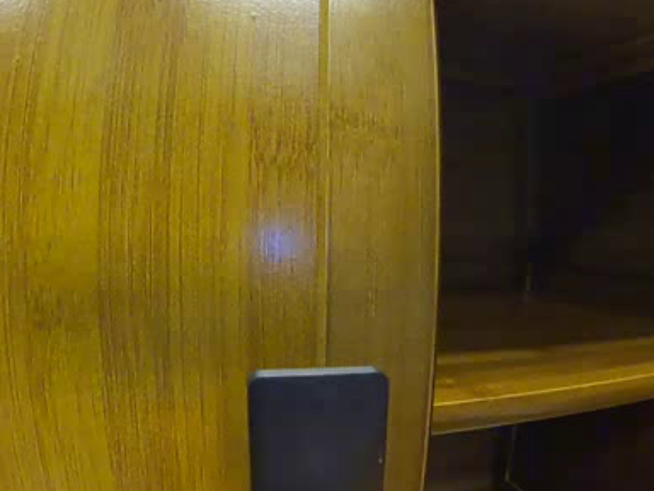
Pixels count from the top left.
Estimate how far from the lens the point at (101, 449) is. Round it.
14cm

How much distance separates the camera from the point at (588, 132)? Round it.
44cm

Distance of the point at (399, 454) from the lens? Round it.
15cm

What's the distance to the point at (588, 277) from the camera position? Round it.
44cm

